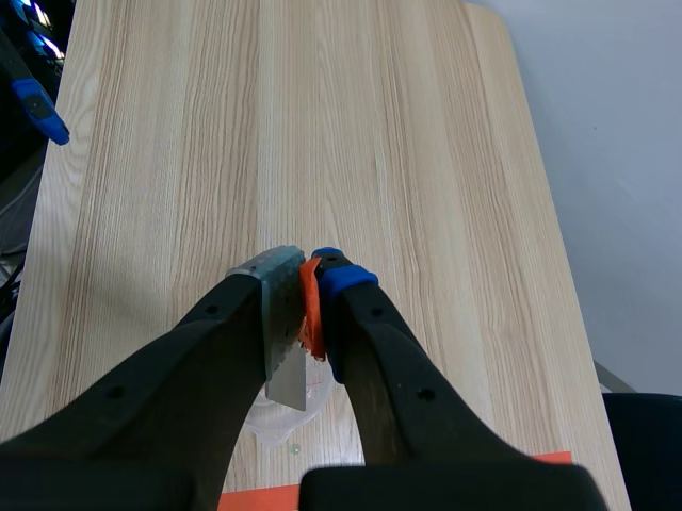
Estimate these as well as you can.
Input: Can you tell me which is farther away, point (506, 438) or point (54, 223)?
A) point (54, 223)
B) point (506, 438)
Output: B
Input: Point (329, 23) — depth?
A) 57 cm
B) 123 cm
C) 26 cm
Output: A
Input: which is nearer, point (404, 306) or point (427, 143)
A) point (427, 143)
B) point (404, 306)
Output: B
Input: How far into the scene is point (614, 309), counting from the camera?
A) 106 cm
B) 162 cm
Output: A
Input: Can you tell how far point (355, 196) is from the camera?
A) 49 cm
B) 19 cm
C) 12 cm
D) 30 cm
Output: A
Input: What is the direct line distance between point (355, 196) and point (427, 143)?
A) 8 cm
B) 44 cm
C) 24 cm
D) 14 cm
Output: D
